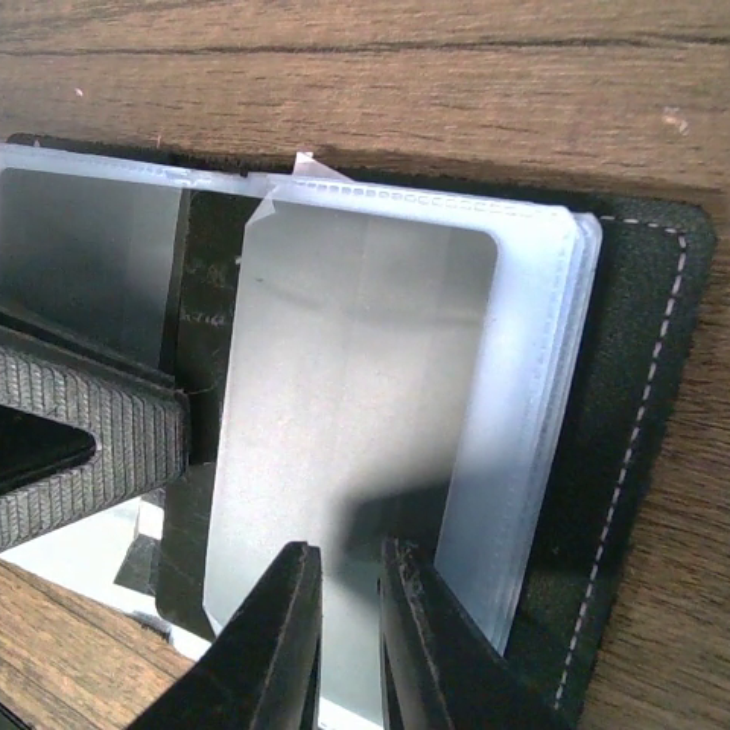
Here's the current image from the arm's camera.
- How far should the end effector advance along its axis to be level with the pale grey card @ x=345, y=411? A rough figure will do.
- Roughly 1 cm.
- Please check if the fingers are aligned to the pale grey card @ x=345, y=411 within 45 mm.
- yes
